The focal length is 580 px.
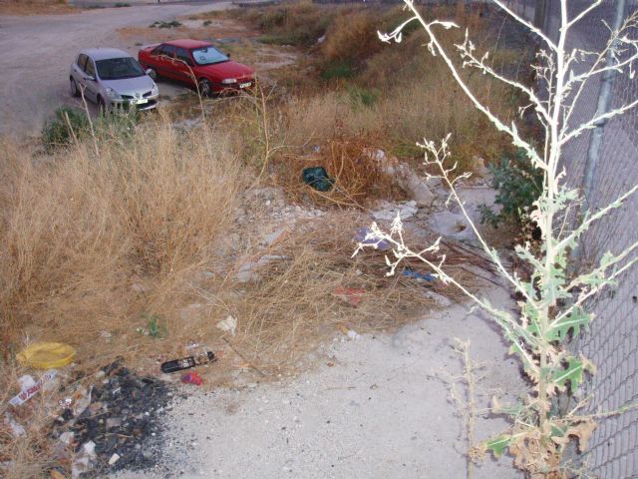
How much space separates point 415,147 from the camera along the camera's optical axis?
26.5 feet

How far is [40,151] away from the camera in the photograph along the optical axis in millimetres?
8719

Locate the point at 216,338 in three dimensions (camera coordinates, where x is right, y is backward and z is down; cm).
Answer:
(-77, -440, 75)

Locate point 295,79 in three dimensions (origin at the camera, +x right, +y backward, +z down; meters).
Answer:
(-0.77, -19.14, -5.27)

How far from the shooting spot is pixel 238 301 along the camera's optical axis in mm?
4688

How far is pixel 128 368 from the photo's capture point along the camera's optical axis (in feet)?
13.5

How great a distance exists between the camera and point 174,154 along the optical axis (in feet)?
18.7

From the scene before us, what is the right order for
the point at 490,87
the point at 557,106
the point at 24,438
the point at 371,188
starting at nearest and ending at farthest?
1. the point at 557,106
2. the point at 24,438
3. the point at 371,188
4. the point at 490,87

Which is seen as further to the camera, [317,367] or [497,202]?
[497,202]

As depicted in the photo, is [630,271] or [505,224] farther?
[505,224]

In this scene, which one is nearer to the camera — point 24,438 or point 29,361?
point 24,438

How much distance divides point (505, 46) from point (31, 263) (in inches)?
467

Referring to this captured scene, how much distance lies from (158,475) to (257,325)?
56.8 inches

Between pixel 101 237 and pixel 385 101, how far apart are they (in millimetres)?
6235

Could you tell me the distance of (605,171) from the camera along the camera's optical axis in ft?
18.2

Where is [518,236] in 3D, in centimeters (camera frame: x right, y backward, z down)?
(184, -535, -3)

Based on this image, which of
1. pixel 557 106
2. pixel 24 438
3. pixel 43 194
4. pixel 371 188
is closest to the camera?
pixel 557 106

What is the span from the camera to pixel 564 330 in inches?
111

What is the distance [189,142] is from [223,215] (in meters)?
1.23

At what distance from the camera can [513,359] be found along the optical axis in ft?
13.7

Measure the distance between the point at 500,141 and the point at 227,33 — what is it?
25.6 metres

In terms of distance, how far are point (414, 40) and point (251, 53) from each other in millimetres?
9740

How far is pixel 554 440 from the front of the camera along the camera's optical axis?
9.34ft
